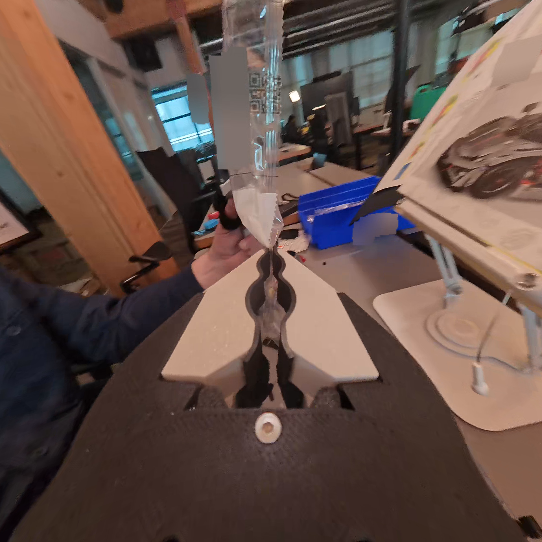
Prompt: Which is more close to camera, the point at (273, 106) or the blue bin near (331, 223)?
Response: Should be the point at (273, 106).

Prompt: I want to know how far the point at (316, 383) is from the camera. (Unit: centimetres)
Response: 6.7 cm.

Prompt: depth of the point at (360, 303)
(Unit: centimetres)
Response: I'd estimate 42.0 cm.

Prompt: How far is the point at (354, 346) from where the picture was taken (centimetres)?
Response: Estimated at 7.2 cm.

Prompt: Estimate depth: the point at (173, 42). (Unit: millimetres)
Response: 4751 mm or so.

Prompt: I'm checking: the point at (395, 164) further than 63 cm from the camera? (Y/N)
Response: N

